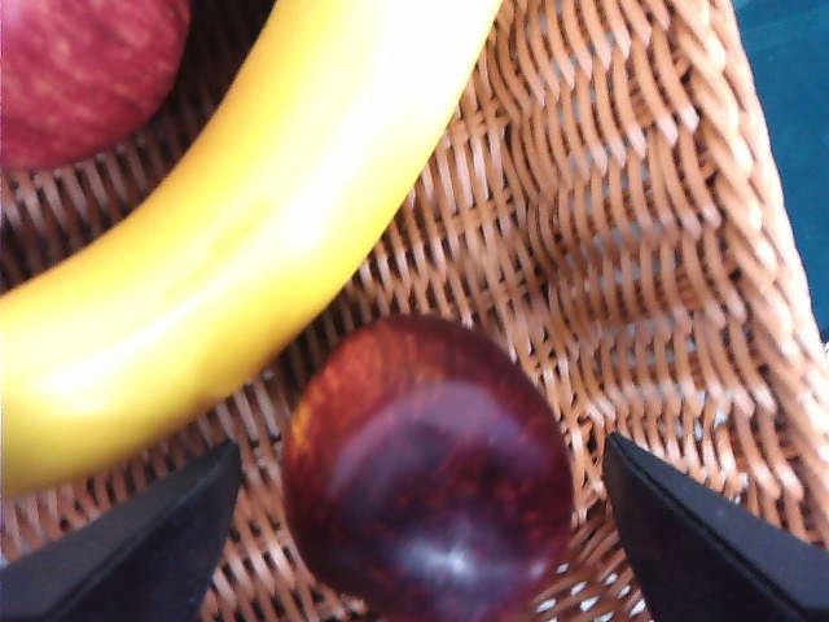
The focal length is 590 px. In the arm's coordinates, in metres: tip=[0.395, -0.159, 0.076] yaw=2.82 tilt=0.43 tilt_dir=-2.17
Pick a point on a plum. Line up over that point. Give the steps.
Plum: pixel (430, 471)
Spot straight below the gripper: (429, 453)
Gap right in the image ≈ -0.003 m
Gap up in the image ≈ 0.001 m
Image right, in the arm's axes = (cos(yaw), sin(yaw)) = (cos(2.82), sin(2.82)) = (-0.949, 0.316)
Image up, in the arm's axes = (-sin(yaw), cos(yaw)) = (-0.316, -0.949)
Move = gap right * image right + gap up * image up = -0.003 * (-0.949, 0.316) + 0.001 * (-0.316, -0.949) = (0.003, -0.002) m
Goal = tip + move = (0.395, -0.159) + (0.003, -0.002) = (0.398, -0.161) m
Length of the move = sqrt(0.003^2 + (-0.002)^2) = 0.004 m
Lined up before the move (within 0.02 m)? 0.004 < 0.02, so yes
